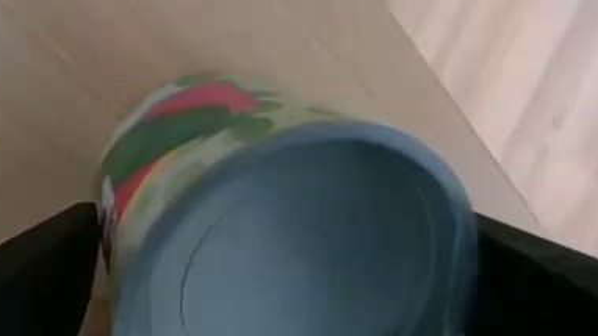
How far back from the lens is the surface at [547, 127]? approx. 0.246 m
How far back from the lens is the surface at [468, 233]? approx. 0.096 m
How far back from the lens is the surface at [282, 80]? approx. 0.129 m
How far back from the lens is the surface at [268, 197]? approx. 0.090 m
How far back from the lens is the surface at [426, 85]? approx. 0.151 m
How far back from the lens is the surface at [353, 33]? approx. 0.135 m
